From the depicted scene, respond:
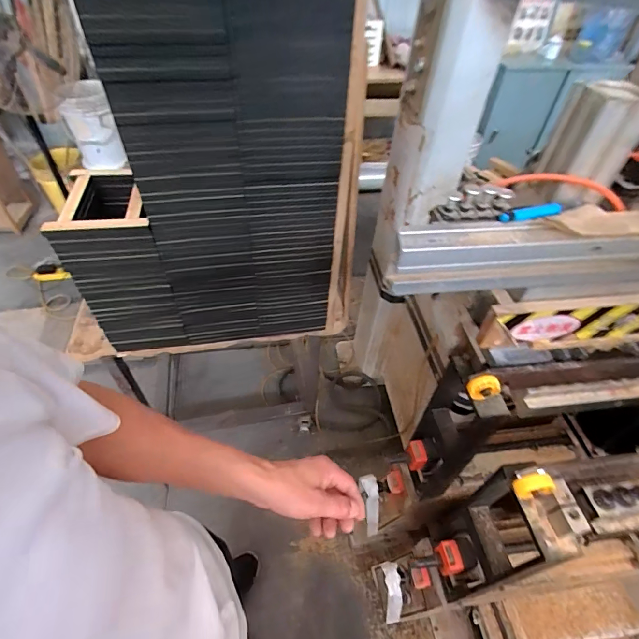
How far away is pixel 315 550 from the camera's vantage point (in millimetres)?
1355

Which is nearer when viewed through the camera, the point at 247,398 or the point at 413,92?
the point at 413,92

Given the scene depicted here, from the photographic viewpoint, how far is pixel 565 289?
56.3cm

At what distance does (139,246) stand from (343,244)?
442 millimetres

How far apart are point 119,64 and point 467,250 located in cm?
55.1

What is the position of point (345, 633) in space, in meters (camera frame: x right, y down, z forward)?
(0.082, 1.006, 1.225)

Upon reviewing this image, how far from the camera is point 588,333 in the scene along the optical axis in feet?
2.025

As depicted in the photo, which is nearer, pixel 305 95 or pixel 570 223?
pixel 570 223

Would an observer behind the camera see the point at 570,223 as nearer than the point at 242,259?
Yes

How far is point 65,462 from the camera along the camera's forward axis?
0.230m

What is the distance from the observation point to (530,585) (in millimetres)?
841

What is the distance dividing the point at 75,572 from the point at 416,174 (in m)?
1.042

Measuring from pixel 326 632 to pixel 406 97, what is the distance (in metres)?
1.626

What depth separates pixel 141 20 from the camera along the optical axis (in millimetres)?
514

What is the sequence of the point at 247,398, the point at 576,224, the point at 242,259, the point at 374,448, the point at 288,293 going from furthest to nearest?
the point at 247,398, the point at 374,448, the point at 288,293, the point at 242,259, the point at 576,224

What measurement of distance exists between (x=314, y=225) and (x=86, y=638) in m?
0.740

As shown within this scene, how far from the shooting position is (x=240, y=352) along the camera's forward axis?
6.815 ft

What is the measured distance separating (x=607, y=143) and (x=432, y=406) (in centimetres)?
60.2

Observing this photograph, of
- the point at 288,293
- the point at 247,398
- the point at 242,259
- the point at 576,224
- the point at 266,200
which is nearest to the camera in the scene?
the point at 576,224

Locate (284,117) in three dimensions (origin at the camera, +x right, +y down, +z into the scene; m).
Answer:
(-0.060, -0.339, 0.642)

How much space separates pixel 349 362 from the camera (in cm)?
188.3

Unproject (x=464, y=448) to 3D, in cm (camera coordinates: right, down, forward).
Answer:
(30.8, 27.5, 81.8)

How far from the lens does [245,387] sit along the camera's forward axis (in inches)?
72.17
